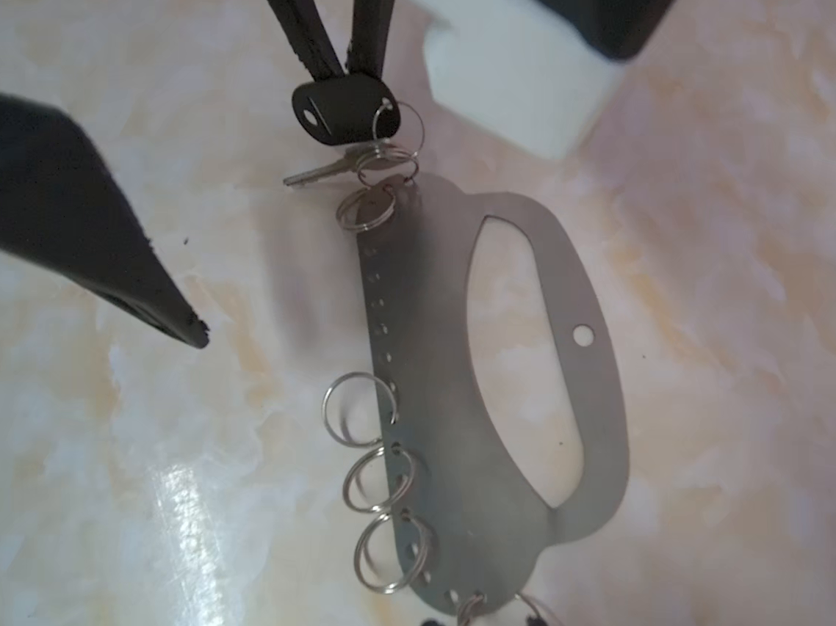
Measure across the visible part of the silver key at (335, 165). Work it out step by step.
True size ≈ 3.8 cm
Edge pixels: (291, 187), (376, 146)
Size in the image = √((376 − 291)² + (187 − 146)²) = 94 px
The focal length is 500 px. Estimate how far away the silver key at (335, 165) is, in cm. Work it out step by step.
Distance = focal length × true size ÷ size in the image = 500 × 3.8 ÷ 94 = 20.2 cm
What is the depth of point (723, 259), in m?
0.186
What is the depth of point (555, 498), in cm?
16.0
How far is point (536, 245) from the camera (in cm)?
18.9
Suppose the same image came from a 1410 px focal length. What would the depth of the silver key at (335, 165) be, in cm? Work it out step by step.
Distance = focal length × true size ÷ size in the image = 1410 × 3.8 ÷ 94 = 57.0 cm
